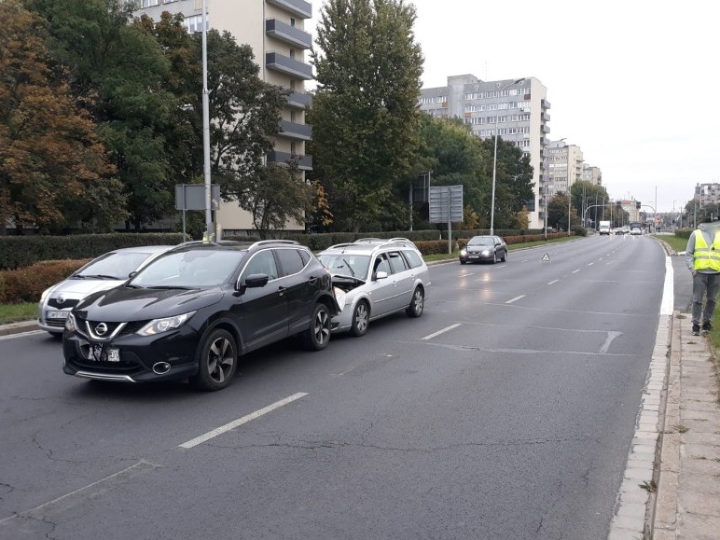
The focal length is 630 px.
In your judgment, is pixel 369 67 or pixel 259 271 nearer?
pixel 259 271

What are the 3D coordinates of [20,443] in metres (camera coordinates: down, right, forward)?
(1.49, -2.91, 5.43)

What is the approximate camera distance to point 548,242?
79.6 m

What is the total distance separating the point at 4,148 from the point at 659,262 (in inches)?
1250

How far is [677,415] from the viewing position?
19.6 feet

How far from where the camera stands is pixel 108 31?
29.5 meters

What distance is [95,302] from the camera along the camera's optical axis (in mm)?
7089

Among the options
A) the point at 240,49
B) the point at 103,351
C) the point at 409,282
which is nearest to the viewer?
the point at 103,351

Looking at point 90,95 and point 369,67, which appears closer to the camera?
point 90,95

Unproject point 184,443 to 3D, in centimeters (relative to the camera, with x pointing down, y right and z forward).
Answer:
(148, -150, 540)

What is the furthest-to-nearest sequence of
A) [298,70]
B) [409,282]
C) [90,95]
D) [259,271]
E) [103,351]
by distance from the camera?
[298,70] → [90,95] → [409,282] → [259,271] → [103,351]

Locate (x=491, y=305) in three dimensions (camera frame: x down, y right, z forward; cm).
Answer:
(86, 317, 1535)

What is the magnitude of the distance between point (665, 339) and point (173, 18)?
36011mm

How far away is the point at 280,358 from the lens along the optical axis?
899cm

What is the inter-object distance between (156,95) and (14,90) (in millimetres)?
8260

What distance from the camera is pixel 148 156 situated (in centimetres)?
2980

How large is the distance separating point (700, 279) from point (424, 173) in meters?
43.6

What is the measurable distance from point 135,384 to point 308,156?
166 ft

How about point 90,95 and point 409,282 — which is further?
point 90,95

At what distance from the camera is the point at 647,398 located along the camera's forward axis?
6.88 metres

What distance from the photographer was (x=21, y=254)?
20.7 metres

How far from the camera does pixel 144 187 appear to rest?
3070 cm

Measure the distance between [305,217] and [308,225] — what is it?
439 inches
